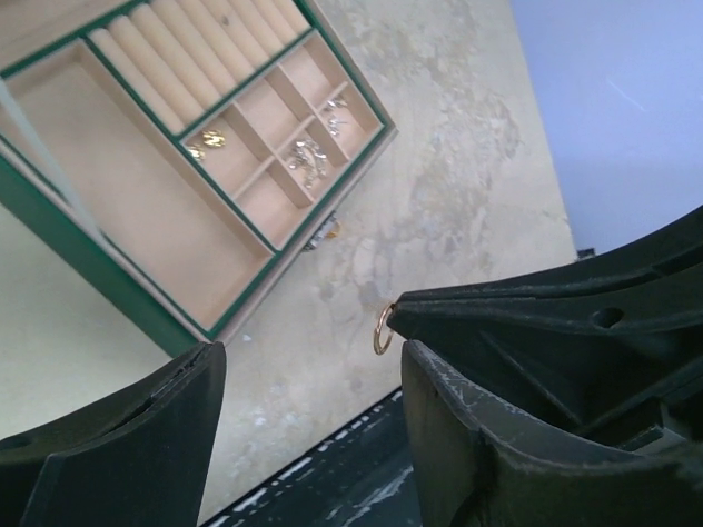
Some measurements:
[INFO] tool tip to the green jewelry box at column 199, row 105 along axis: 17.1 centimetres
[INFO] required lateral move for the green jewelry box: Left
